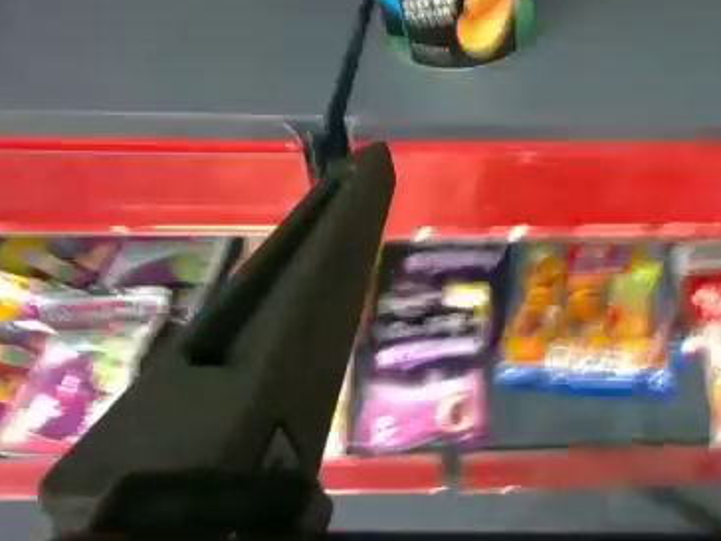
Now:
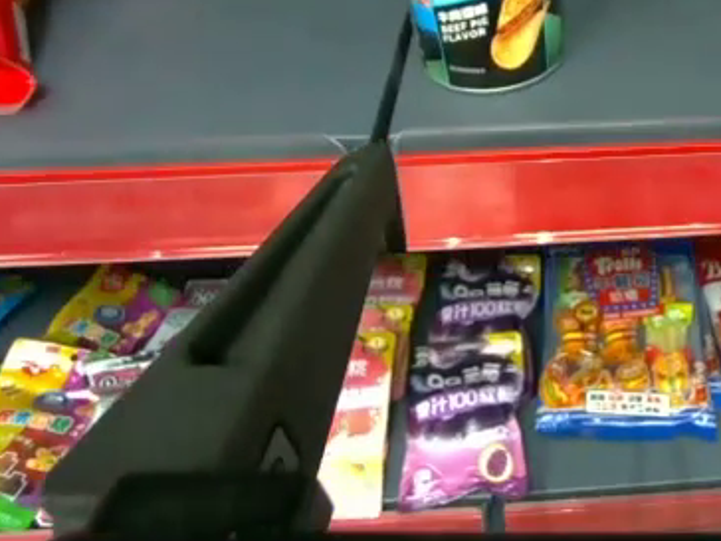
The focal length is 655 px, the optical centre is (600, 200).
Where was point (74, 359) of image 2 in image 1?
[25, 289]
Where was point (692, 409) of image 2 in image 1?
[650, 369]
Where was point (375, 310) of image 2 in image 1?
hidden
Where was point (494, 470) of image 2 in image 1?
[453, 420]
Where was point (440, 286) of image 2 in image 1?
hidden
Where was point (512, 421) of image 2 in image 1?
[472, 373]
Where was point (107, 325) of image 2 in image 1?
[60, 256]
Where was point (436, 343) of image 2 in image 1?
[401, 291]
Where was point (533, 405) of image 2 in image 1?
[495, 358]
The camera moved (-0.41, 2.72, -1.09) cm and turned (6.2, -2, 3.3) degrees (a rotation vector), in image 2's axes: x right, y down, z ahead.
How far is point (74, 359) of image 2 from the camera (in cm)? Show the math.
Match in image 1: (25, 289)
Lens distortion: small
Without the rotation = (25, 289) rotated by (-6.2, 2, -3.3) degrees = (60, 391)
Shift in y = 391 - 359 = 32 px
Pixels from centre = 391 - 200 = 191 px
Depth = (focal length * move down - pixels from centre * move ahead) / shift = (655 * 2.72 - 191 * (-1.09)) / 32 = (1781.6 - (-208.19)) / 32 = 1989.79 / 32 = 62.2 cm
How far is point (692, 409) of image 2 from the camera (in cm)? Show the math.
Match in image 1: (650, 369)
Lens distortion: small
Without the rotation = (650, 369) rotated by (-6.2, 2, -3.3) degrees = (687, 444)
Shift in y = 444 - 409 = 35 px
Pixels from centre = 444 - 200 = 244 px
Depth = (focal length * move down - pixels from centre * move ahead) / shift = (655 * 2.72 - 244 * (-1.09)) / 35 = (1781.6 - (-265.96)) / 35 = 2047.56 / 35 = 58.5 cm
